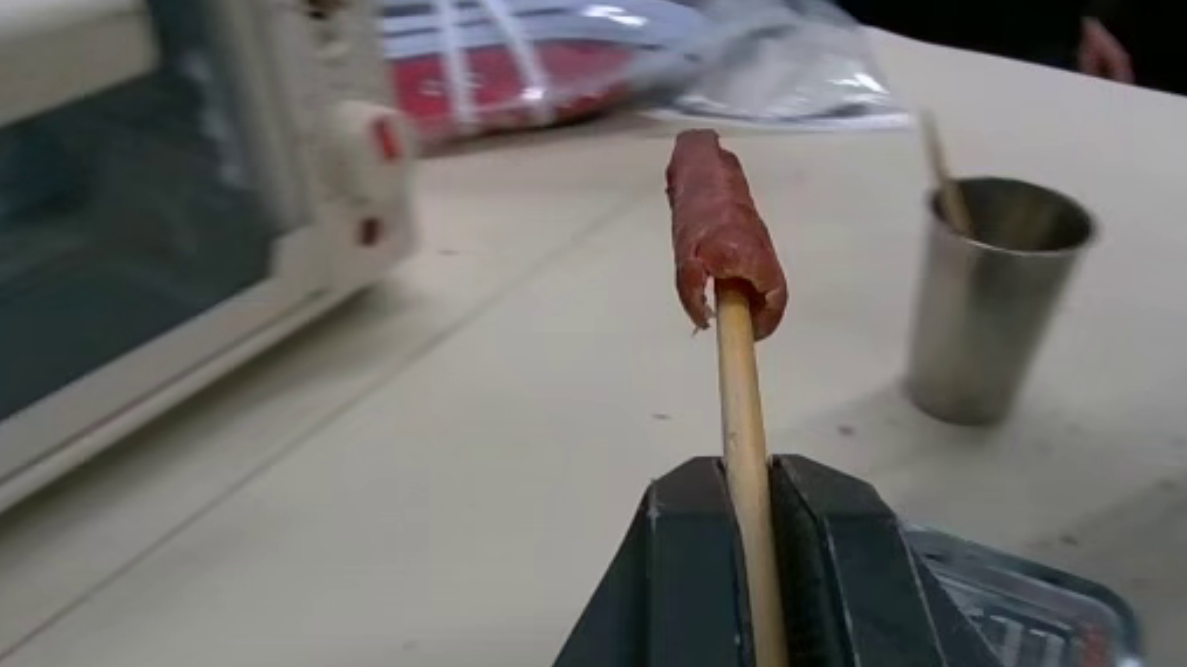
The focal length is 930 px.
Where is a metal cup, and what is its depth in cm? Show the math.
Position in the image: (989, 293)
Opposite edges: (982, 421), (1016, 180)
Size in pixels = √((1016 − 982)² + (421 − 180)²) = 243 px
True size ≈ 9.6 cm
Depth = focal length × true size ÷ size in pixels = 930 × 9.6 ÷ 243 = 36.7 cm
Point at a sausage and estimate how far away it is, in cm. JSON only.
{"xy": [722, 242], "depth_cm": 12.5}
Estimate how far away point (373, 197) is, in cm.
36.2
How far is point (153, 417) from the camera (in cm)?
34.6
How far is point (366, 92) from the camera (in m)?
0.345
